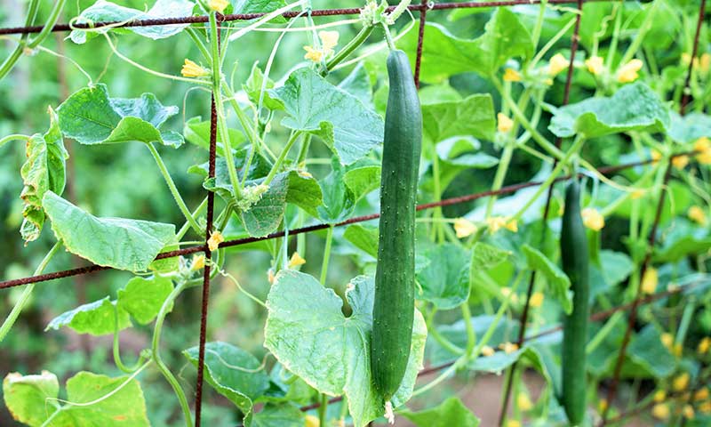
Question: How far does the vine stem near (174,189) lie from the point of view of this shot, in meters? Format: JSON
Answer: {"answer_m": 0.986}

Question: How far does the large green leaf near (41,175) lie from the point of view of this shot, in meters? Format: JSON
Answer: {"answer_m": 0.934}

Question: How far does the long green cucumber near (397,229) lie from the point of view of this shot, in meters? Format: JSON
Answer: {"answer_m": 0.954}

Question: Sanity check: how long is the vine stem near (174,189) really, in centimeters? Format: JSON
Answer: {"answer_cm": 9.3}

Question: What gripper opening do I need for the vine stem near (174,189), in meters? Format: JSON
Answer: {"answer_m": 0.006}

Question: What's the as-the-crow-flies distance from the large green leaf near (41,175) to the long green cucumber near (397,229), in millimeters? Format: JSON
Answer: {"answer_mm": 300}

